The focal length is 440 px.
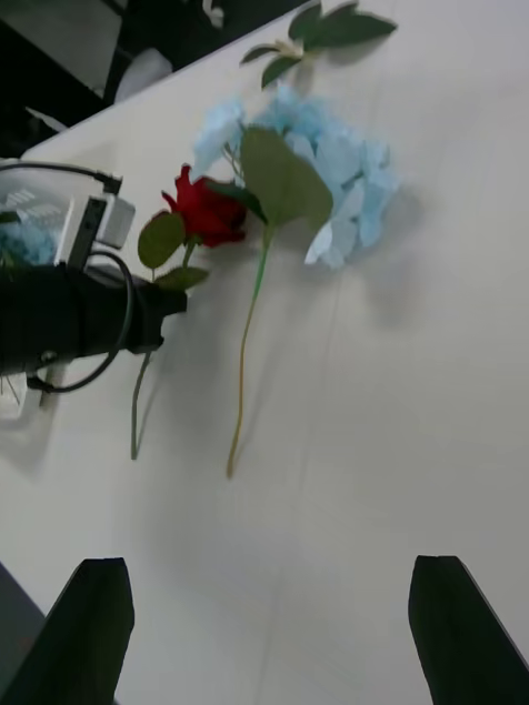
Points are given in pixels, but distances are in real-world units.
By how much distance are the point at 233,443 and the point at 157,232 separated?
0.665 ft

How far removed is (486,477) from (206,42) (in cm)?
221.2

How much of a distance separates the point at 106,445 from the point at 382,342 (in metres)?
0.353

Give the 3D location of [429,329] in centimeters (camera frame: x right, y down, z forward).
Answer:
(11.1, -1.6, 29.5)

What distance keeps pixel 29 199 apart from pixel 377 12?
53.8 cm

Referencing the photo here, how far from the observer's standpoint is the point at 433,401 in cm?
28.3

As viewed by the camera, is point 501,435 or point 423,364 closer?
point 501,435

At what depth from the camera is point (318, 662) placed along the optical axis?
297mm

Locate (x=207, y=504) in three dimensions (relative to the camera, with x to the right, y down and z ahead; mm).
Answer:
(-51, 137, 390)

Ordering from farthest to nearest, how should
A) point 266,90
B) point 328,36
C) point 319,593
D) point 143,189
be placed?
point 143,189
point 266,90
point 328,36
point 319,593

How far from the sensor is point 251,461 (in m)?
0.368

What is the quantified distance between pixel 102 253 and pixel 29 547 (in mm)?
439

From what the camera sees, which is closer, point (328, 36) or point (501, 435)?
point (501, 435)

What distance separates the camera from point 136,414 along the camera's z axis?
482 millimetres

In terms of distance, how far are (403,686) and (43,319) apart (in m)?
0.343

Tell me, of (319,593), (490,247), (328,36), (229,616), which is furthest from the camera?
(328,36)

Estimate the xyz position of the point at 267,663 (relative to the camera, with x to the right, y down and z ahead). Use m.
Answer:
(0.002, 0.233, 0.322)

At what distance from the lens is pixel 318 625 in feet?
0.992

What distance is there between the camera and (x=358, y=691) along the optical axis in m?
0.277

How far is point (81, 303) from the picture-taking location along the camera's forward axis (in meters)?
0.345

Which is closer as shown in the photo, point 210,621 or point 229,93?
point 210,621

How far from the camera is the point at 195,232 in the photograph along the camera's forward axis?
1.327 feet

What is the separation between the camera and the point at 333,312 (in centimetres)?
34.5
